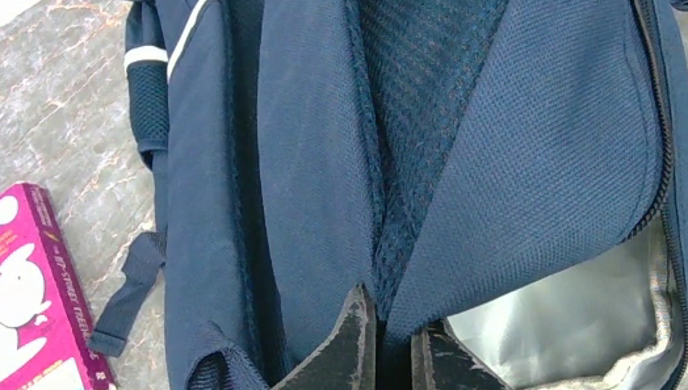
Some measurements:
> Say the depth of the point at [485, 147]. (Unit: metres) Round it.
Maybe 0.13 m.
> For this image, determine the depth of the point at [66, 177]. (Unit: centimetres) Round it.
It's roughly 51 cm from the lens.
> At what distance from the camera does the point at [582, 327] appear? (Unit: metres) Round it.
The depth is 0.27 m.
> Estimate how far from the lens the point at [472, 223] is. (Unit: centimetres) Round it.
I'd estimate 13 cm.
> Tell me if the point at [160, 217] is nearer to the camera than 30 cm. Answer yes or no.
no
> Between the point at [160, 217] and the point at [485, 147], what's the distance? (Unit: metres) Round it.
Straight line: 0.34 m.
